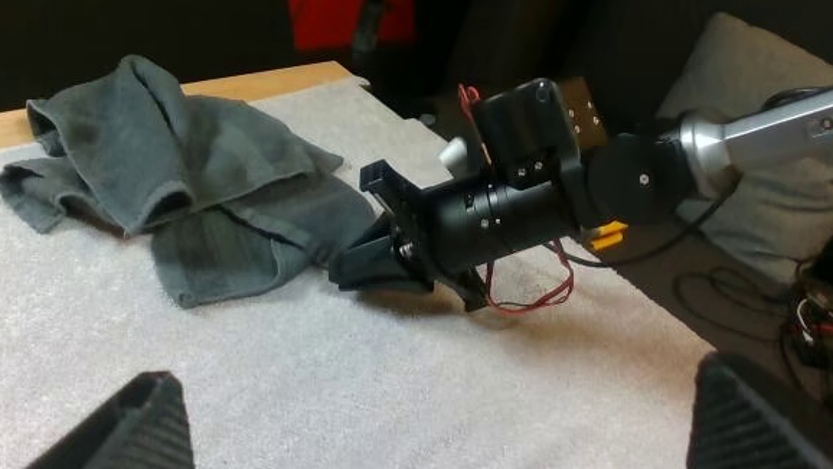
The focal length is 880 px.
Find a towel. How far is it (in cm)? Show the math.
Pixel: (244, 205)
Endpoints: (28, 108), (325, 262)
Span in the image = sqrt((325 - 28)**2 + (262 - 108)**2) = 335 px
Physical span ~ 27.3 cm
Depth = focal length * physical span / span in the image = 880 * 27.3 / 335 = 71.7 cm
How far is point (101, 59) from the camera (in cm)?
138.0
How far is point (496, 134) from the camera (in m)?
0.559
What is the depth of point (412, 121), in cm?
91.3
